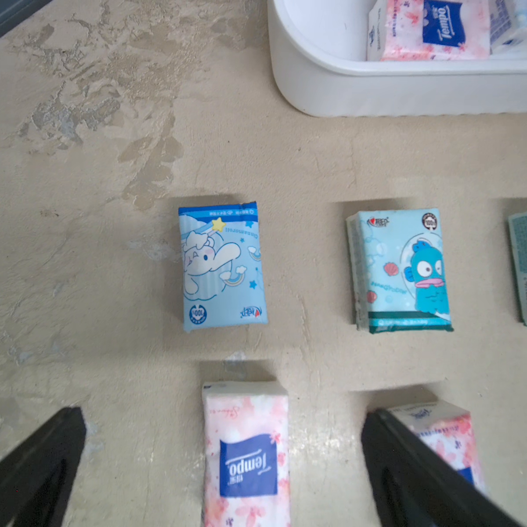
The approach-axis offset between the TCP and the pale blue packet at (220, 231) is one hundred six millimetres.
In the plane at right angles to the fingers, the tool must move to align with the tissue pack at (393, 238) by one hundred four millimetres to the right and fourteen millimetres up.
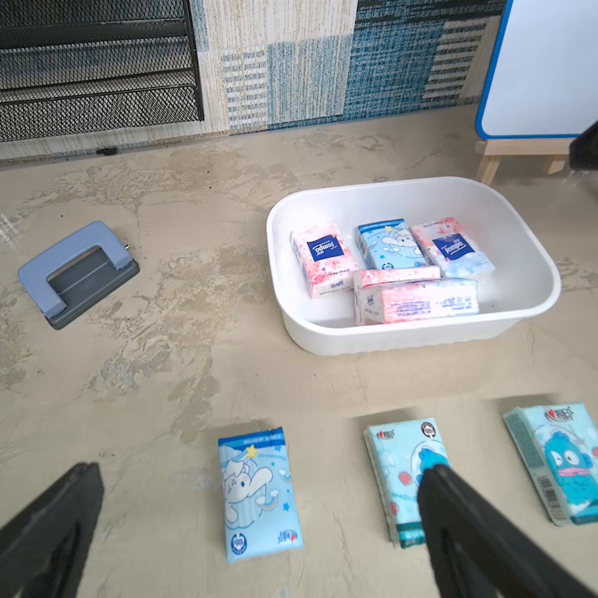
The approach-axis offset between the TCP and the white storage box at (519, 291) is two hundred nineteen millimetres.
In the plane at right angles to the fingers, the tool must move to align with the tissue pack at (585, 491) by two hundred sixteen millimetres to the right and one hundred twenty-six millimetres down.
